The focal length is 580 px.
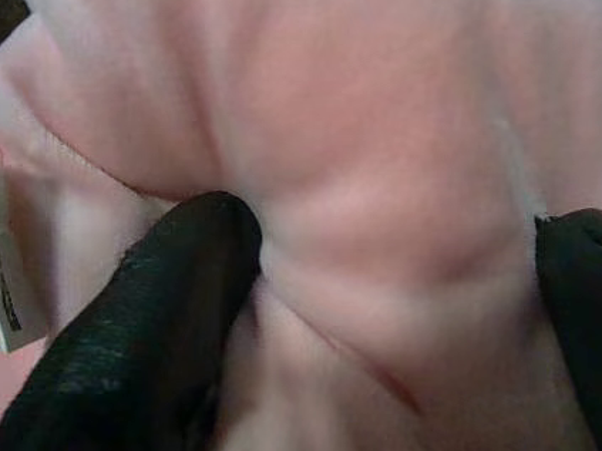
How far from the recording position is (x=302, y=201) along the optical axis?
8.5cm

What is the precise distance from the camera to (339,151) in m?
0.08

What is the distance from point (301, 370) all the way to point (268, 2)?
2.09 inches

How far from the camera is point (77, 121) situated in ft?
0.32

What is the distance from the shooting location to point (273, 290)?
94 mm

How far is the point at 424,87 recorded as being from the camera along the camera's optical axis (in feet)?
0.25

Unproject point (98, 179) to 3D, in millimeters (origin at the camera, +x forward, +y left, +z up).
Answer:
(99, 34, 8)

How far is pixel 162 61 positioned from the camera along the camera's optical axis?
0.277ft

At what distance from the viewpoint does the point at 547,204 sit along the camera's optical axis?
9.5 cm

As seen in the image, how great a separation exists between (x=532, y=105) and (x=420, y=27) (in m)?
0.03

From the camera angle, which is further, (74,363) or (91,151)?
(91,151)

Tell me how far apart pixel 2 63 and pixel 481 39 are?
0.07m

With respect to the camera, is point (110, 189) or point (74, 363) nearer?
point (74, 363)

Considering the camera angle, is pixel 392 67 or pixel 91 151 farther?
pixel 91 151

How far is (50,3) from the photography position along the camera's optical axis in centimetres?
9.0

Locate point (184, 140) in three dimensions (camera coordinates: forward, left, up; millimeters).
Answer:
(92, 18, 13)

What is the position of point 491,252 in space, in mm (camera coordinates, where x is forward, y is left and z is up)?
(84, -28, -4)

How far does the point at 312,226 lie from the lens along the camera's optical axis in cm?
8.5

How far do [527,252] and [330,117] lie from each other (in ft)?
0.12

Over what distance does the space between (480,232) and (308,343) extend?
3.1 centimetres

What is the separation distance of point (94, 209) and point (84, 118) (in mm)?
15
